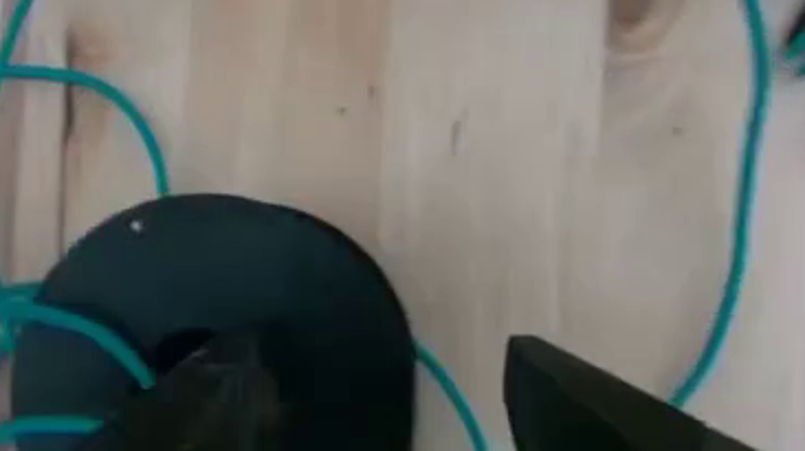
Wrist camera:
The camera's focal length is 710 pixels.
1. Relative move from jaws to the small black spool near x=205, y=267? (Unit: centimeters) No need to be exact. Just the number. Count right and up and forward as positive.
[-3, +0, +3]
